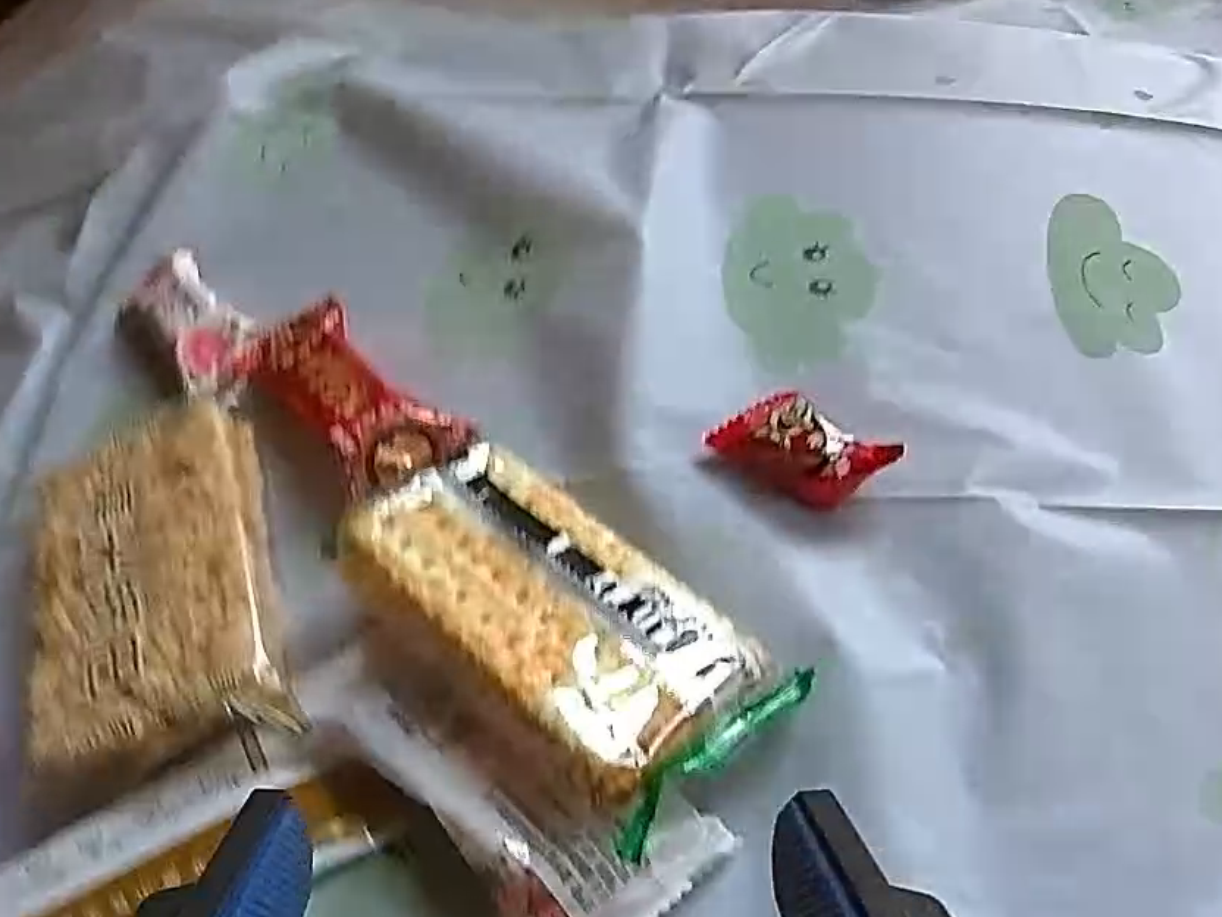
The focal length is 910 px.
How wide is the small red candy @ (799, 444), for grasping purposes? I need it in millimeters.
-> 22 millimeters
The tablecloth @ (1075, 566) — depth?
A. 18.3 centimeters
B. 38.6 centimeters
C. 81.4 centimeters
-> A
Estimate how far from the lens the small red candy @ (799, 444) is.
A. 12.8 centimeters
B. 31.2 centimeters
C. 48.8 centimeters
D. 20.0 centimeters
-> D
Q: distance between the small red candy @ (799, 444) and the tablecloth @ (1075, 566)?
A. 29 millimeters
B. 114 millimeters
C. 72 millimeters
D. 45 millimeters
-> C
